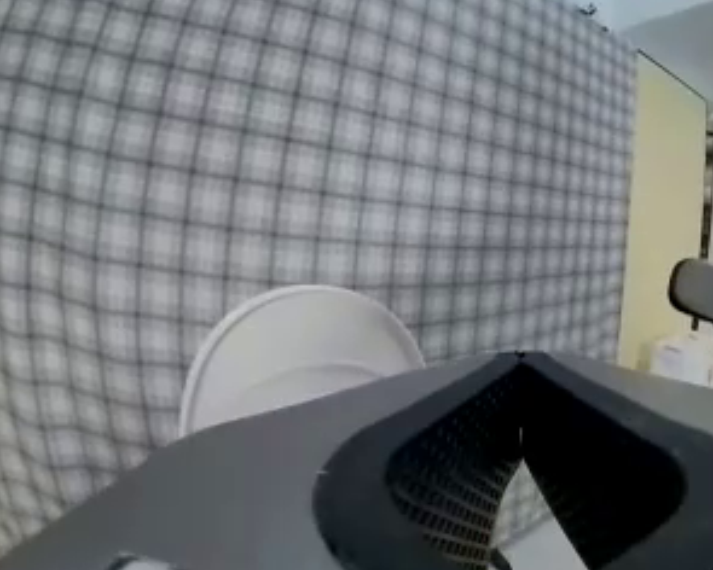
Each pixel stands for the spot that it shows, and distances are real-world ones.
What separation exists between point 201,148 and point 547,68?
0.828 m

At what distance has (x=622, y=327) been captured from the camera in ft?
3.591

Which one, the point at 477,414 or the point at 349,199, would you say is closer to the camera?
the point at 477,414

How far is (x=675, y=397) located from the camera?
6.5 cm

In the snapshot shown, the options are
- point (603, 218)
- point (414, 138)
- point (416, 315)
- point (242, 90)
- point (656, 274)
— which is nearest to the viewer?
point (242, 90)

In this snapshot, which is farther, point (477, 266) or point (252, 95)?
point (477, 266)

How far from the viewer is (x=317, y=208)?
24.38 inches

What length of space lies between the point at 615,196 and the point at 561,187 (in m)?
0.277

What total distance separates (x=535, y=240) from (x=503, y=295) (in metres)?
0.168

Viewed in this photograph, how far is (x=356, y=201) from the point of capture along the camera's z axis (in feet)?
2.095

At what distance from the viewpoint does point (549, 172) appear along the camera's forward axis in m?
0.812

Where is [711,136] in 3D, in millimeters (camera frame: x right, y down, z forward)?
(1852, -680, 1206)

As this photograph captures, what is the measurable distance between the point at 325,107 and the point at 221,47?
7.79 inches

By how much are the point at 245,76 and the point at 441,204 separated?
16.84 inches

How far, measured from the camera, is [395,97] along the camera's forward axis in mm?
626

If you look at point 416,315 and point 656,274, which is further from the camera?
point 656,274

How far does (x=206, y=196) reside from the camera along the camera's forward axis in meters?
0.572

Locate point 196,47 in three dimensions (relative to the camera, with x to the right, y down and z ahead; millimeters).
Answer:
(-283, -347, 523)

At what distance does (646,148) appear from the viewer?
1.060m

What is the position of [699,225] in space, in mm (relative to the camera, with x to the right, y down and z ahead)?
(1560, -164, 1202)

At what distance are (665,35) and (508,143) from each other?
1.086 meters

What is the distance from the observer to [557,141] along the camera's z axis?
2.624 feet

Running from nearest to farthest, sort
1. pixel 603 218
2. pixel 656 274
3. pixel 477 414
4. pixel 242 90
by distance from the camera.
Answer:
1. pixel 477 414
2. pixel 242 90
3. pixel 603 218
4. pixel 656 274
